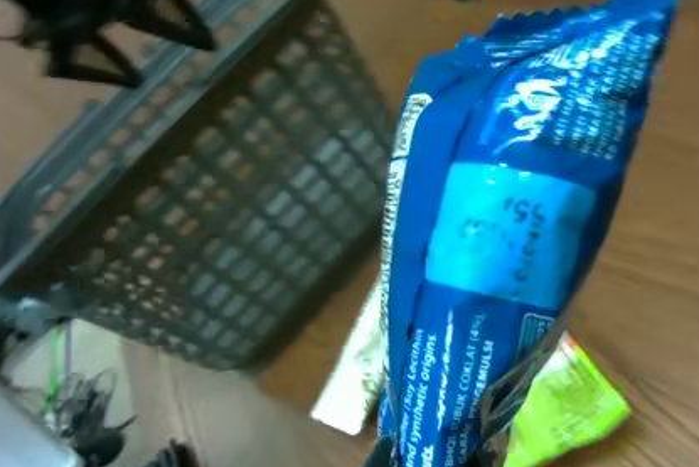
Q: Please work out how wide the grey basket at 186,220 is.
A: 13.8 inches
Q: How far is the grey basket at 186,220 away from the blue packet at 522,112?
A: 19.1 inches
